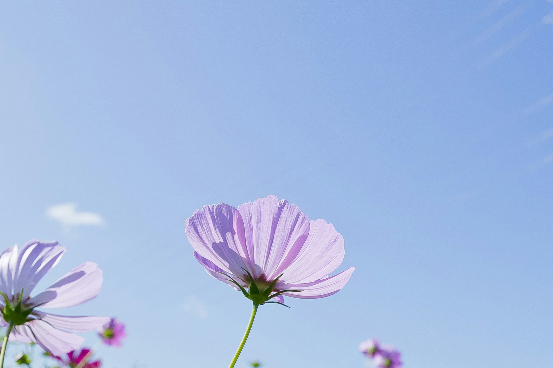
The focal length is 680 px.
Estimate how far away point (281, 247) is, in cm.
27.2
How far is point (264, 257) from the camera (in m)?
0.270
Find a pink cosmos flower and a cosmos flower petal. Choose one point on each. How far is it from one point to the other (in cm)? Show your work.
Pink cosmos flower: pixel (268, 250), depth ≈ 27.1 cm
Cosmos flower petal: pixel (21, 267), depth ≈ 29.5 cm
Gap in the image plane ≈ 10.9 cm
Depth gap = 29.5 − 27.1 = 2.4 cm
Straight-line distance = √(gap in the image plane² + depth gap²) = √(10.9² + 2.4²) = 11.2 cm
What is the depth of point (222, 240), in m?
0.269
